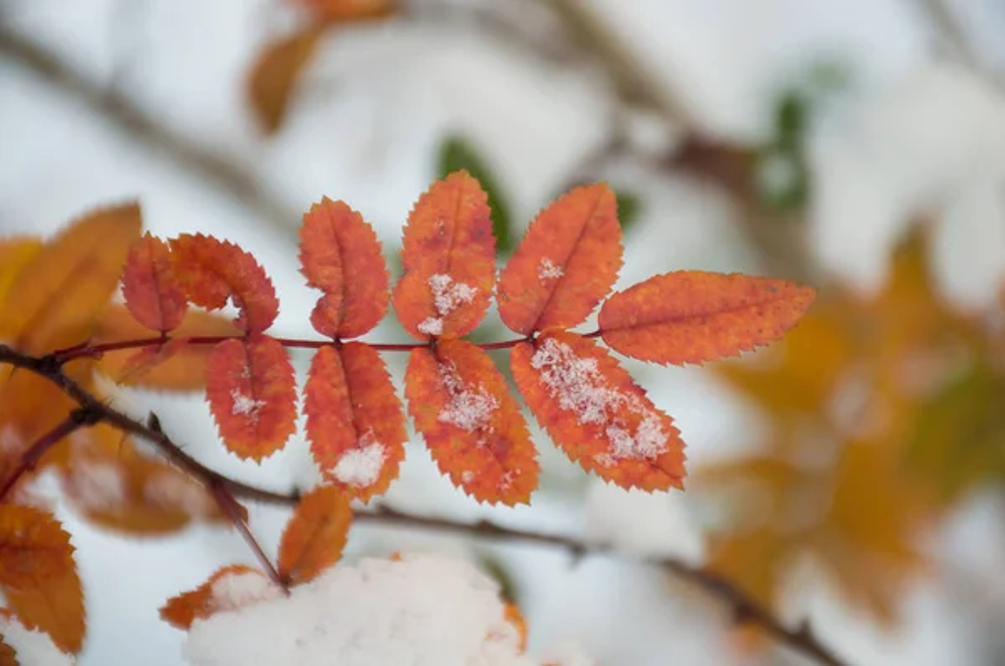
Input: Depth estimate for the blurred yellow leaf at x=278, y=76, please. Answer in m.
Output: 0.208 meters.
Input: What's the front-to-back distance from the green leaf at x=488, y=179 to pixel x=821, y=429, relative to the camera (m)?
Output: 0.079 meters.
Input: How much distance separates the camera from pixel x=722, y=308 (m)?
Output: 0.099 meters.
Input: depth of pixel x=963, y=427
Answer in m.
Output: 0.201 meters.
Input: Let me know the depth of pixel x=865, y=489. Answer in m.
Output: 0.233 meters.
